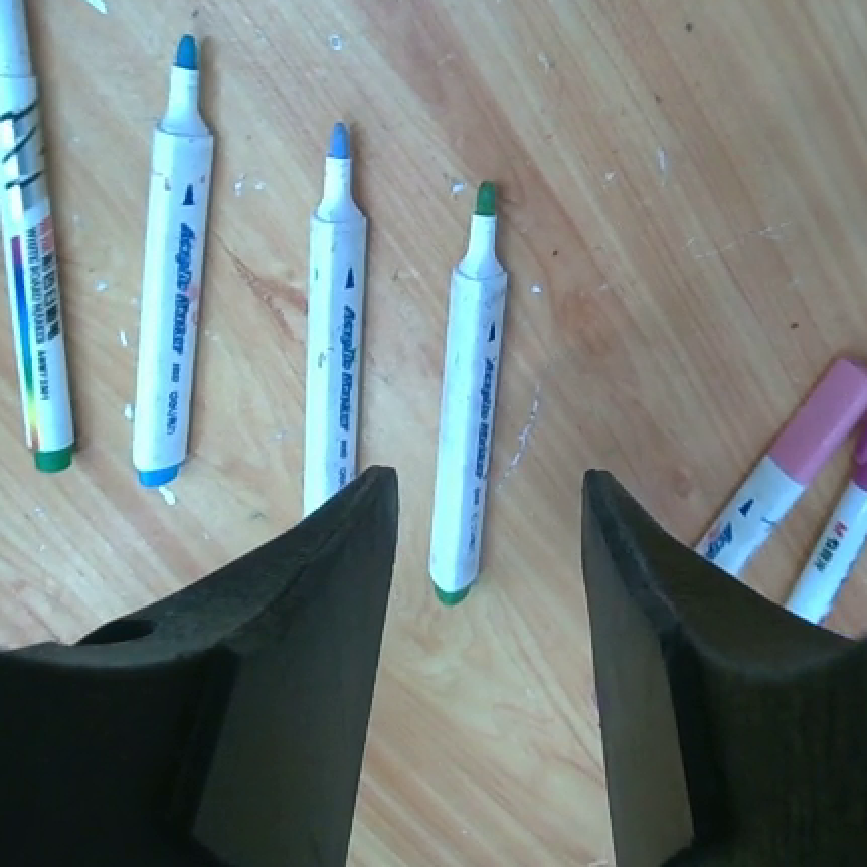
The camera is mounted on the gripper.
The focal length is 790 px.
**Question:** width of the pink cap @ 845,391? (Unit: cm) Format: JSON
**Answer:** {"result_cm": 1.2}

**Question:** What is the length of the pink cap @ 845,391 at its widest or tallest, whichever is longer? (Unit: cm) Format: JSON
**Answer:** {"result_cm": 3.1}

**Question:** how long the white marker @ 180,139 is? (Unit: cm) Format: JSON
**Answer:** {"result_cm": 11.0}

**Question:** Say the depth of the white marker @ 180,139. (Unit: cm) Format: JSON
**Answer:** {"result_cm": 16.7}

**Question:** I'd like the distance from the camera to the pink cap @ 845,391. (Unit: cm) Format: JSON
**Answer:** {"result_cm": 18.1}

